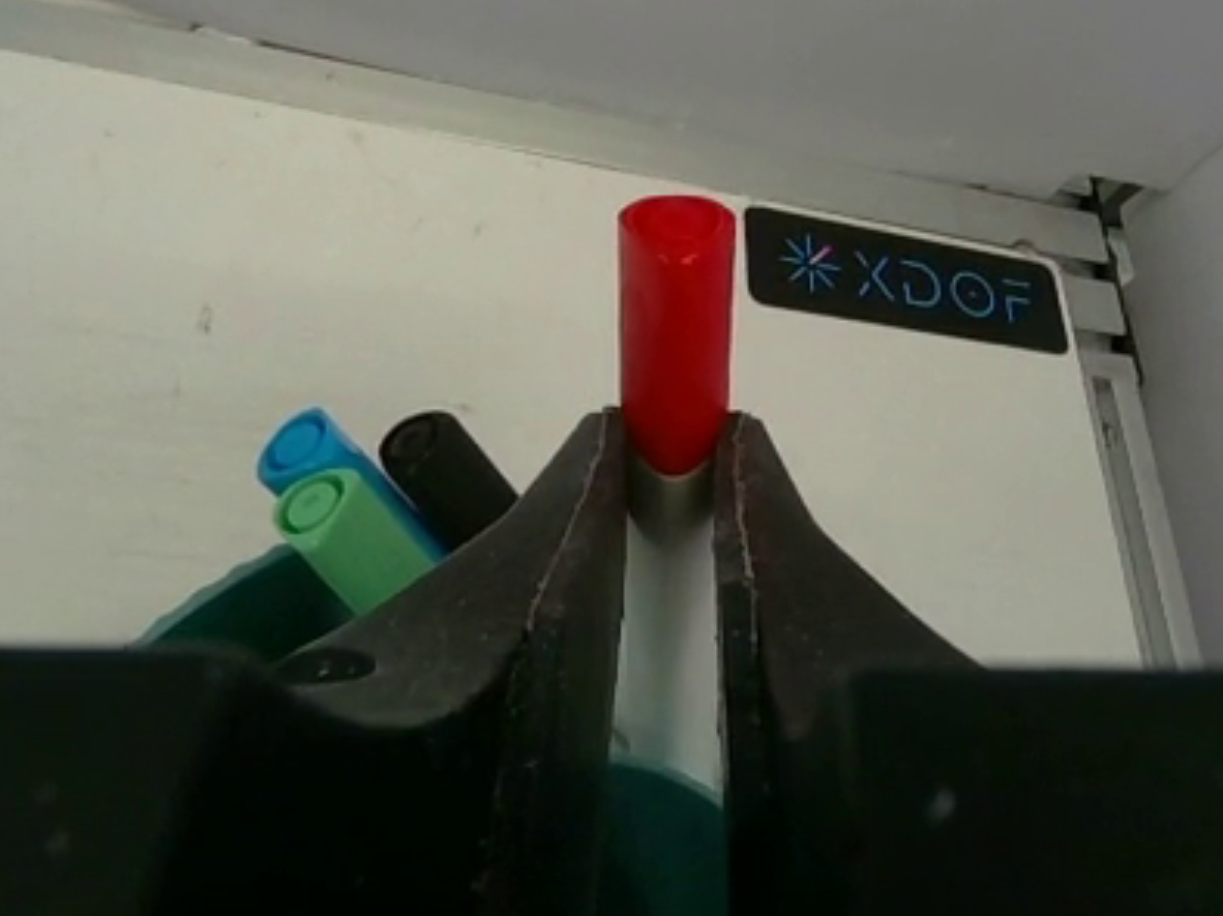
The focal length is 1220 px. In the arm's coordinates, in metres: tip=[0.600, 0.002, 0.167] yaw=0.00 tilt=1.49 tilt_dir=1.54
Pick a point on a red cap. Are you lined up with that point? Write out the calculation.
Red cap: at (678, 240)
Going straight down, the gripper lands at: (672, 448)
Error right in the picture ≈ -0.010 m
Error up in the picture ≈ 0.008 m
Picture right, in the arm's axes = (cos(yaw), sin(yaw)) = (cos(0.00), sin(0.00)) = (1.000, 0.000)
Picture up, in the arm's axes = (-sin(yaw), cos(yaw)) = (0.000, 1.000)
Move = error right × picture right + error up × picture up = -0.010 × (1.000, 0.000) + 0.008 × (0.000, 1.000) = (-0.010, 0.008) m
Target = tip + move = (0.600, 0.002) + (-0.010, 0.008) = (0.590, 0.010) m
Length of the move = √((-0.010)² + 0.008²) = 0.013 m
Lined up (within 0.02 m)? 0.013 < 0.02, so yes
